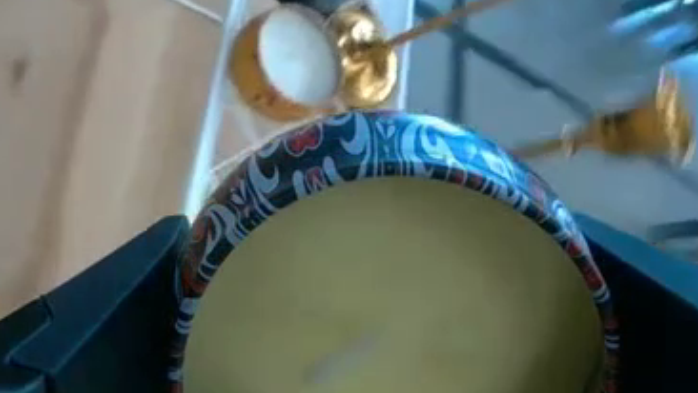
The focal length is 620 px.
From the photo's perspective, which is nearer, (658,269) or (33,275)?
(658,269)

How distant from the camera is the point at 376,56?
0.391m

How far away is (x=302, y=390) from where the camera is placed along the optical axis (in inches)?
3.58

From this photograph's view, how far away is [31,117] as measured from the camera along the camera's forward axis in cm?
40.2

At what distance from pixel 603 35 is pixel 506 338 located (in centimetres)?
315.7

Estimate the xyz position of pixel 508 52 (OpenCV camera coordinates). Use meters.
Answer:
(0.604, -0.550, 2.356)

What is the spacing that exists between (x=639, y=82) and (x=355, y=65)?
3.034 m

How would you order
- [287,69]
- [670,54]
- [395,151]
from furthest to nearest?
1. [670,54]
2. [287,69]
3. [395,151]

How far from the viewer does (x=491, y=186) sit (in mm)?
80

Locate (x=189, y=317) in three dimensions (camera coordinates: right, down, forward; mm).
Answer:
(-21, 16, 82)

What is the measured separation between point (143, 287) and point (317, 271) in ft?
0.075

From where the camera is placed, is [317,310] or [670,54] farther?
[670,54]

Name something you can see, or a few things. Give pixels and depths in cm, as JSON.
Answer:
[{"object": "round cup", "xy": [388, 317], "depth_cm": 8.9}]

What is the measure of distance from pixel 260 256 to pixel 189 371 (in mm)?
19

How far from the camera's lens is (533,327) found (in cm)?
8.9

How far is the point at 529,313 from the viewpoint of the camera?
0.289ft

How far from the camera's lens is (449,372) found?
92mm

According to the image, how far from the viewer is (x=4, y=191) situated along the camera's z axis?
0.386 metres
